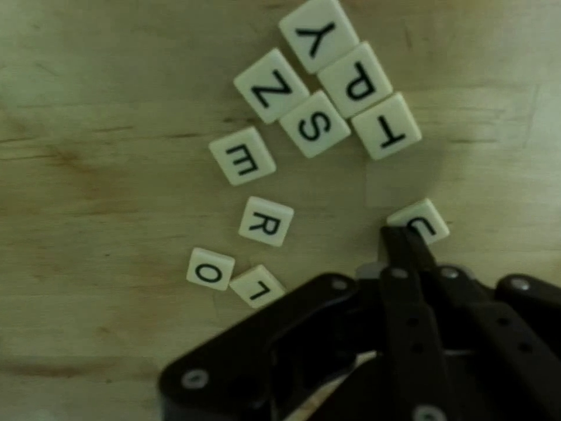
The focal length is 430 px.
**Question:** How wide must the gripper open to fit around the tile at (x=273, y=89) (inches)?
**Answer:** 0.7

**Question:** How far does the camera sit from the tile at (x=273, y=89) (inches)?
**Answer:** 5.5

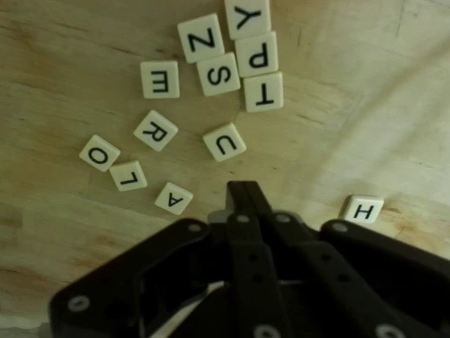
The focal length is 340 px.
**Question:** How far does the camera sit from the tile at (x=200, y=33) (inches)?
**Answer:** 6.3

